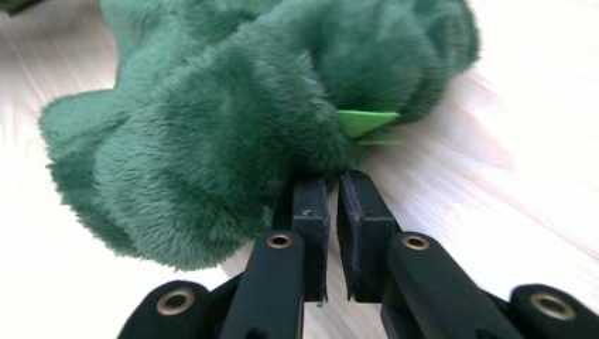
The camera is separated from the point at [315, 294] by 74 millimeters.
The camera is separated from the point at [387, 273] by 72 millimeters.
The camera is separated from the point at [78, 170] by 94 millimeters.
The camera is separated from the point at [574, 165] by 124 millimeters.
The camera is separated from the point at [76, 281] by 133 millimeters.
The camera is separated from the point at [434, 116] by 145 millimeters.
